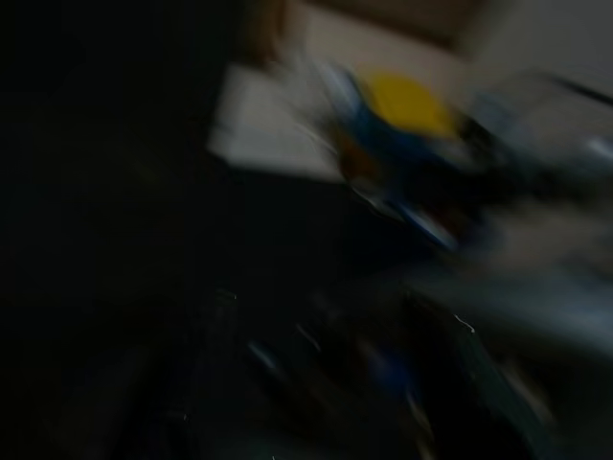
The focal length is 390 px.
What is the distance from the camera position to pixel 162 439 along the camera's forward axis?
0.063 meters

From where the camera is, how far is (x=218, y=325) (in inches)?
3.60

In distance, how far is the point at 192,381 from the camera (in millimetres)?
73

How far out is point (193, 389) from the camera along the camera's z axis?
0.072 metres

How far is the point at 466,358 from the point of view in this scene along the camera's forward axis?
7.4 cm

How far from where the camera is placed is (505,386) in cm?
6.9

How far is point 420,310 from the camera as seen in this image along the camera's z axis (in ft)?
0.315

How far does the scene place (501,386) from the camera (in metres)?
0.069

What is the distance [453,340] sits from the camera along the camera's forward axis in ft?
0.253
